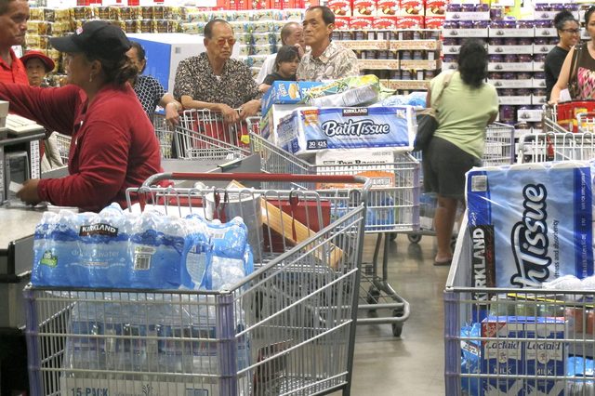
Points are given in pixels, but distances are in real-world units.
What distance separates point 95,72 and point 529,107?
18321mm

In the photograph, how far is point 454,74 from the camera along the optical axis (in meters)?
12.7

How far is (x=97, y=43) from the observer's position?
6261mm

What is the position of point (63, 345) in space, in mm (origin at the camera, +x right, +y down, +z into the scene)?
(-650, 409, 5076)

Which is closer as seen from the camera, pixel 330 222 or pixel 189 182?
pixel 330 222

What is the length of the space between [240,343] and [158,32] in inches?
694

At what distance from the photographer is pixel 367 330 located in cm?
1041

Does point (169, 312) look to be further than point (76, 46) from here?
No

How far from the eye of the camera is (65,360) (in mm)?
4840

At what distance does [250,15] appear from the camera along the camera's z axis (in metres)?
24.3

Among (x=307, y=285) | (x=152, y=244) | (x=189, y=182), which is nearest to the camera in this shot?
(x=152, y=244)

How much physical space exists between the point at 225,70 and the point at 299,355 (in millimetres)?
7356

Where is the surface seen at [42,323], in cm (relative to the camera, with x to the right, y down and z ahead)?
(-68, 33, 485)

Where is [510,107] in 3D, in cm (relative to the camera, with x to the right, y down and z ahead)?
(283, -120, 2426)

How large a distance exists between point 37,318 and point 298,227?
1.63 metres

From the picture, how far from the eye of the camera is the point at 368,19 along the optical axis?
1006 inches

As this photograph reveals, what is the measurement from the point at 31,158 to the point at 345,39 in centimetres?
1890

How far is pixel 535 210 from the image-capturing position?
17.0 ft

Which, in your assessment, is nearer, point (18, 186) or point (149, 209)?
point (149, 209)

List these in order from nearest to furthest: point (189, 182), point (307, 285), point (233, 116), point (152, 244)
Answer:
point (152, 244) → point (307, 285) → point (189, 182) → point (233, 116)

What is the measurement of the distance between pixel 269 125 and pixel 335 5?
15214mm

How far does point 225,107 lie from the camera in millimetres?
12083

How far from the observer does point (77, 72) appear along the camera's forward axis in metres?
6.38
